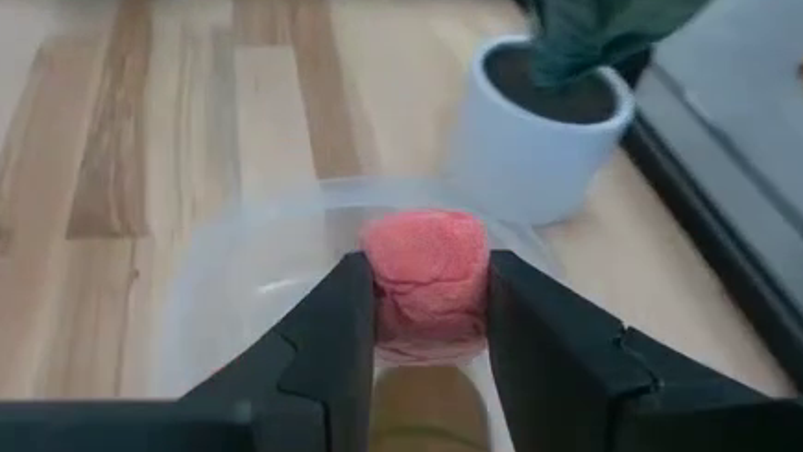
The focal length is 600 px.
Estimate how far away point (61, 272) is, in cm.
28.2
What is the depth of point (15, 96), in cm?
36.5
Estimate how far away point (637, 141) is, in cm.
42.4
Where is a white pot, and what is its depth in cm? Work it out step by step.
Pixel: (527, 159)
Endpoints: (461, 108), (604, 162)
Size in the image = √((604 − 461)² + (162 − 108)²) = 153 px
Physical size ≈ 8.6 cm
Distance = focal length × physical size ÷ size in the image = 600 × 8.6 ÷ 153 = 33.7 cm
